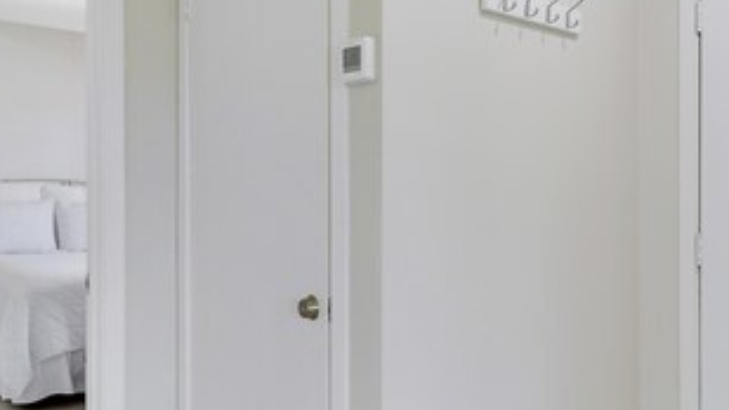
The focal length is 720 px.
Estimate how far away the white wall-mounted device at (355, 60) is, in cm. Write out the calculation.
Edge pixels: (358, 37), (358, 84)
True span ≈ 11.2 cm
Span in pixels = 84 − 37 = 47 px
Depth = focal length × true span / span in pixels = 720 × 11.2 / 47 = 171.6 cm
